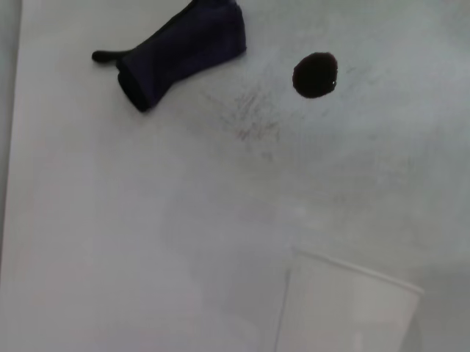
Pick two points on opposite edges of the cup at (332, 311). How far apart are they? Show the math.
Real size ≈ 7.3 cm
Opposite edges: (283, 300), (408, 328)
Size in the image = √((408 - 283)² + (328 - 300)²) = 128 px
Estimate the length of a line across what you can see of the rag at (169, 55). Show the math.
Real size ≈ 12.2 cm
Opposite edges: (119, 82), (243, 16)
Size in the image = √((243 - 119)² + (82 - 16)²) = 140 px
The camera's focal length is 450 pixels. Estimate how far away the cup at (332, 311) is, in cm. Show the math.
Depth = focal length × real size / size in the image = 450 × 7.3 / 128 = 25.7 cm
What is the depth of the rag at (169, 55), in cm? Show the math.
Depth = focal length × real size / size in the image = 450 × 12.2 / 140 = 39.2 cm
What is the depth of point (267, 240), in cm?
30.5
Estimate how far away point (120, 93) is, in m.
0.419
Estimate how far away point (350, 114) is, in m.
0.318
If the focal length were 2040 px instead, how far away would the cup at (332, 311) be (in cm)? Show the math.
Depth = focal length × real size / size in the image = 2040 × 7.3 / 128 = 116.3 cm
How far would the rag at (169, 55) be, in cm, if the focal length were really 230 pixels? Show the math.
Depth = focal length × real size / size in the image = 230 × 12.2 / 140 = 20.0 cm
